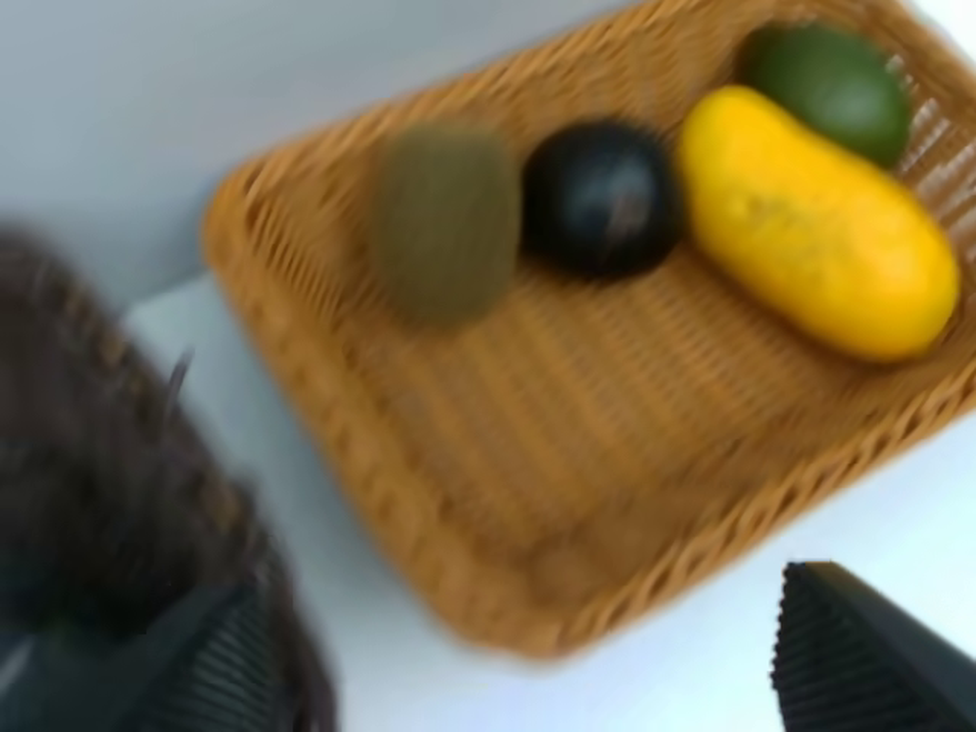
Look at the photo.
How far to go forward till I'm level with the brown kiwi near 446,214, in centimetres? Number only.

21.9

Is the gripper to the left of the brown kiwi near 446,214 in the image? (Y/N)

N

